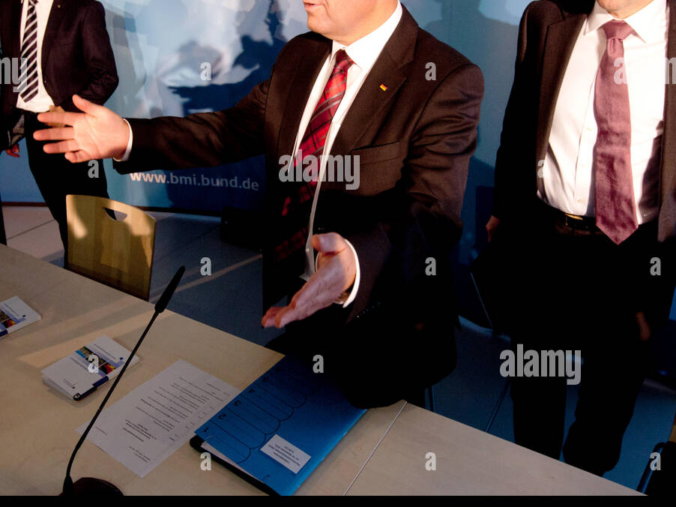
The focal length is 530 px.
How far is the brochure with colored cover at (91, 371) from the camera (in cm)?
144.6
